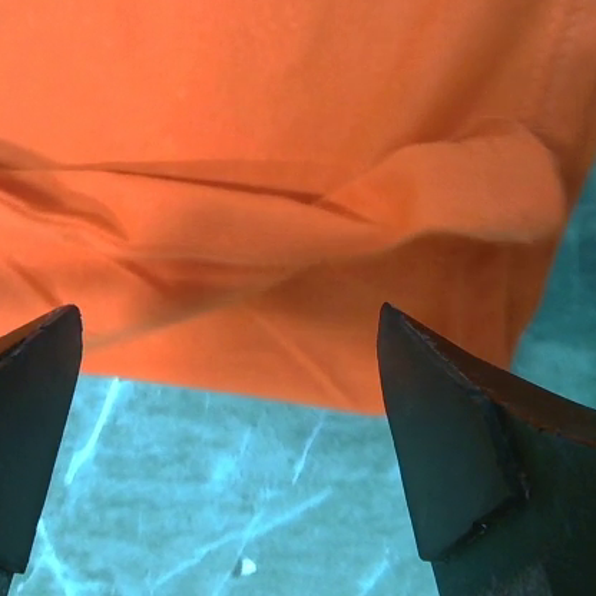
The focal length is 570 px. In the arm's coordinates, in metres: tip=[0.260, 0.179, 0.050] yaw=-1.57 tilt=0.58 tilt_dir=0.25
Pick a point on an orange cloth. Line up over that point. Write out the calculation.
Orange cloth: pixel (227, 132)
Where the gripper would land: (248, 276)
Gap right in the image ≈ -0.007 m
Gap up in the image ≈ 0.045 m
Image right, in the arm's axes = (cos(yaw), sin(yaw)) = (cos(-1.57), sin(-1.57)) = (0.001, -1.000)
Image up, in the arm's axes = (-sin(yaw), cos(yaw)) = (1.000, 0.001)
Move = gap right × image right + gap up × image up = -0.007 × (0.001, -1.000) + 0.045 × (1.000, 0.001) = (0.045, 0.007) m
Target = tip + move = (0.260, 0.179) + (0.045, 0.007) = (0.305, 0.186) m
Length of the move = √(0.045² + 0.007²) = 0.046 m
Lined up to begin with (within 0.02 m)? 0.046 ≥ 0.02, so no
